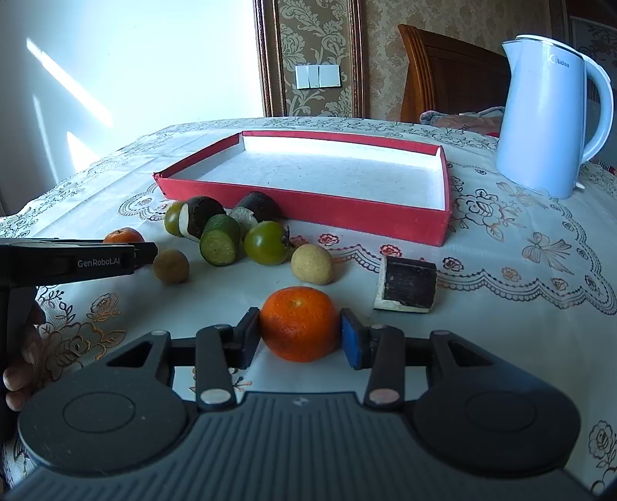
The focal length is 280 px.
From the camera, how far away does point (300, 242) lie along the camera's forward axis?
24.4 cm

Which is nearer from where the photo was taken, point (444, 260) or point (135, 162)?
point (444, 260)

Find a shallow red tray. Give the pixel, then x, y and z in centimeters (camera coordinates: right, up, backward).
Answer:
(347,216), at (4.1, 2.3, -23.9)

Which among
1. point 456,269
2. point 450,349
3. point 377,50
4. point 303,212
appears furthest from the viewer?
point 377,50

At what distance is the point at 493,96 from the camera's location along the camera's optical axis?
119.7 centimetres

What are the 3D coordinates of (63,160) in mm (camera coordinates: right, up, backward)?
(-912, 320, -796)

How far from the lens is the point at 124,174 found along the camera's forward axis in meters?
0.460

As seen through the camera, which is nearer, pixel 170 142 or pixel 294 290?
pixel 294 290

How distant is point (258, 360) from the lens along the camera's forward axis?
0.498ft

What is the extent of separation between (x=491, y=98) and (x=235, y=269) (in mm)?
1711

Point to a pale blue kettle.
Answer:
(548, 116)

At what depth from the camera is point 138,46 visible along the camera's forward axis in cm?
71.1

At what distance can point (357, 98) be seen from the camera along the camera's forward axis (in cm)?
103.7

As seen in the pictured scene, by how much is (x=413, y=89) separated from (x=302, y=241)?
3.793ft

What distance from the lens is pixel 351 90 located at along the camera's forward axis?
3.316 feet

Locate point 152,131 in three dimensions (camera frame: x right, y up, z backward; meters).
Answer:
(-0.537, 0.410, -0.896)

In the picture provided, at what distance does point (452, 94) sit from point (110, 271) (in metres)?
1.449

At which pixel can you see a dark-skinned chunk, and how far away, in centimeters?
(407, 287), 15.6 centimeters

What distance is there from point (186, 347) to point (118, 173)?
533 mm

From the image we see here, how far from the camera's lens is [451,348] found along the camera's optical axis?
7.6cm
